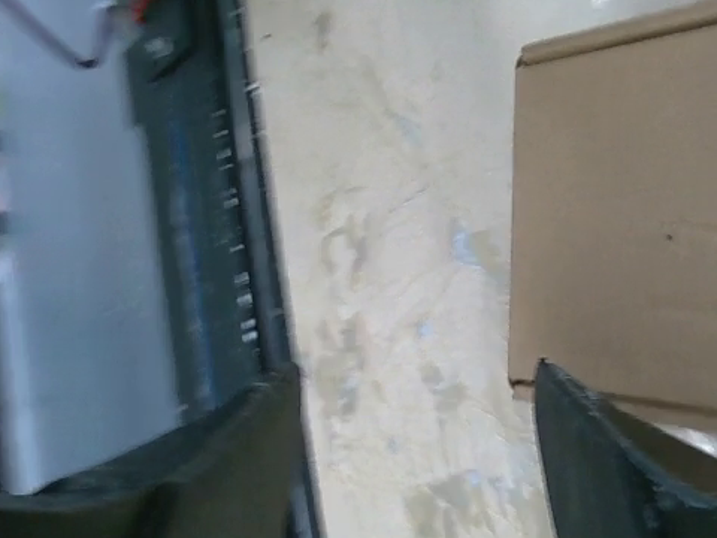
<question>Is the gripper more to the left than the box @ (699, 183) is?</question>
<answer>yes</answer>
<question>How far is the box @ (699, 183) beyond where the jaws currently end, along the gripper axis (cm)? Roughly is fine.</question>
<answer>4</answer>
